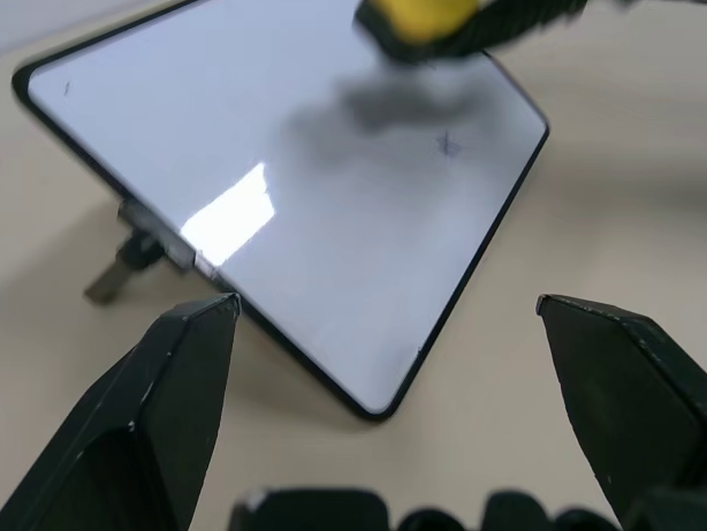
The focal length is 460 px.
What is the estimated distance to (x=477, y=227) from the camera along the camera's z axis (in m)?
0.26

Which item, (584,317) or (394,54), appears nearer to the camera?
(584,317)

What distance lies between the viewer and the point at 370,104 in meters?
0.25

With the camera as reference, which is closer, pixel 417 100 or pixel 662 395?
pixel 662 395

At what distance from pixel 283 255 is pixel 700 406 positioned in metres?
0.15

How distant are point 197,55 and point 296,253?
9.8cm

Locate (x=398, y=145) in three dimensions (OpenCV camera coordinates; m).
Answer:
(0.025, -0.066, 0.251)

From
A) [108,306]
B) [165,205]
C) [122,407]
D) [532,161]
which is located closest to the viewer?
[122,407]

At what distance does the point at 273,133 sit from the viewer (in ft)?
0.68

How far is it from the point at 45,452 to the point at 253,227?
137mm

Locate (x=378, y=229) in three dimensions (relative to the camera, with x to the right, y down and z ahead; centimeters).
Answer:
(1.2, -1.8, 22.4)

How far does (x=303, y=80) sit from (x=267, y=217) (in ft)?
0.27

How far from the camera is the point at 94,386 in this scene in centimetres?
6.4

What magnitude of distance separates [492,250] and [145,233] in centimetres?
18.3

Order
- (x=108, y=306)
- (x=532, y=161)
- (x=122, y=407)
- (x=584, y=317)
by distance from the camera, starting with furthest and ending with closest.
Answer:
(x=532, y=161) → (x=108, y=306) → (x=584, y=317) → (x=122, y=407)

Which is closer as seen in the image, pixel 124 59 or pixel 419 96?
pixel 124 59

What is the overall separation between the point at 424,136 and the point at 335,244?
100mm

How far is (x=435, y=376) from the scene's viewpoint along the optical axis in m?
0.21

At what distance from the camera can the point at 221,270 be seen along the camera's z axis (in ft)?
0.58

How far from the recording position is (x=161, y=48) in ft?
0.63

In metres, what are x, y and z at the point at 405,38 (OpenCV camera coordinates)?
(0.021, -0.093, 0.186)

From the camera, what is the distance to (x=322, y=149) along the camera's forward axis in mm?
222

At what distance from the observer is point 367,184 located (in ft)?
0.75
